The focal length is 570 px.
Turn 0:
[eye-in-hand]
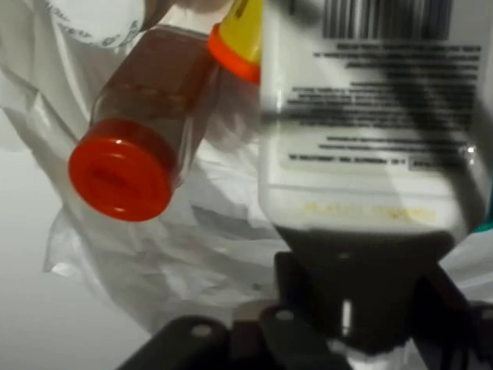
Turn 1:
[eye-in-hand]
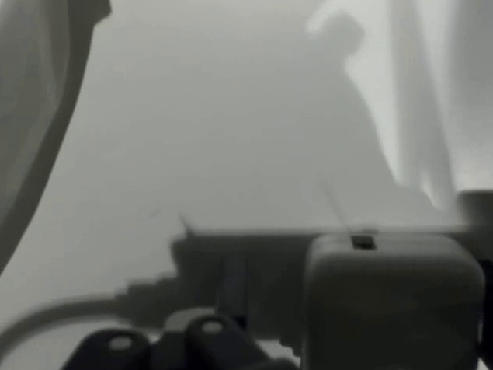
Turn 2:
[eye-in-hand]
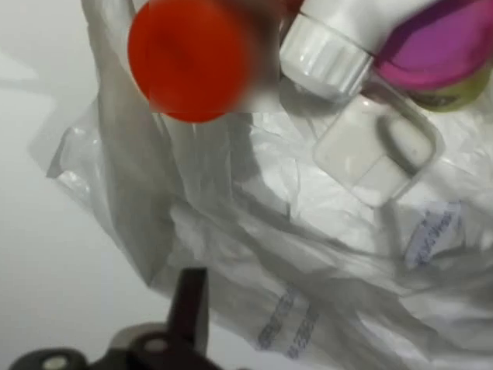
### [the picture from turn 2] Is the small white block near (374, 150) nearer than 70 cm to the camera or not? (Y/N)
Y

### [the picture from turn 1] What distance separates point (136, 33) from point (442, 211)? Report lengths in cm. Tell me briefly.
Best guess: 10.2 cm.

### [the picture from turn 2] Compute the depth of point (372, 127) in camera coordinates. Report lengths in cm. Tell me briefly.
Roughly 27.6 cm.

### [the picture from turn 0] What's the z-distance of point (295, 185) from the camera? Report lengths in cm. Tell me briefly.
Somewhere near 13.8 cm.

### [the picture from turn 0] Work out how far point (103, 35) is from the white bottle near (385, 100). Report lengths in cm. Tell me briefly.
About 12.8 cm, straight-line.

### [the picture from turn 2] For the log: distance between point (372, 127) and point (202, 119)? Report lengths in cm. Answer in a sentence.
The distance is about 11.1 cm.

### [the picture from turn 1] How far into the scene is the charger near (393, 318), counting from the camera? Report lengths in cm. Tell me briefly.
14.0 cm, roughly.

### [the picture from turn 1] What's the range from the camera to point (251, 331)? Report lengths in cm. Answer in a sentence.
Point (251, 331) sits about 17.9 cm away.

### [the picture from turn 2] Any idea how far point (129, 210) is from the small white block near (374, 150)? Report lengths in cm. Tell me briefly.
Somewhere around 12.5 cm.

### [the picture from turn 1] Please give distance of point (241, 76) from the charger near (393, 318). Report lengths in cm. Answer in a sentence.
The distance is about 7.9 cm.

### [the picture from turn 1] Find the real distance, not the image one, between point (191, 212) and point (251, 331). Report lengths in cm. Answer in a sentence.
I'd say 4.3 cm.

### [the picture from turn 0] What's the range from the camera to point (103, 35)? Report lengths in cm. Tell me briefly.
Somewhere near 21.8 cm.

